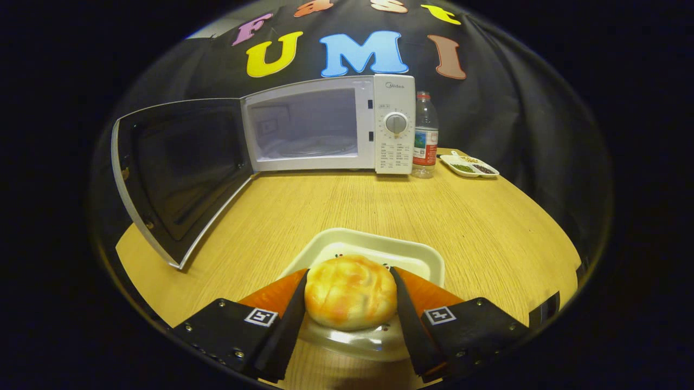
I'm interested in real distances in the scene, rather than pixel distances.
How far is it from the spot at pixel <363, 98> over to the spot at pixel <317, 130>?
13.6 centimetres

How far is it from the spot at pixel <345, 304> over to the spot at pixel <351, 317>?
1.0 centimetres

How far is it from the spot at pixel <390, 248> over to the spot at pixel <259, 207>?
24.5 centimetres

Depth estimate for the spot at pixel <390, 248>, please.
18.2 centimetres

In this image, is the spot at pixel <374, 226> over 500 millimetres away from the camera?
no

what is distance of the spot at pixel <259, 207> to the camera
29.7 centimetres

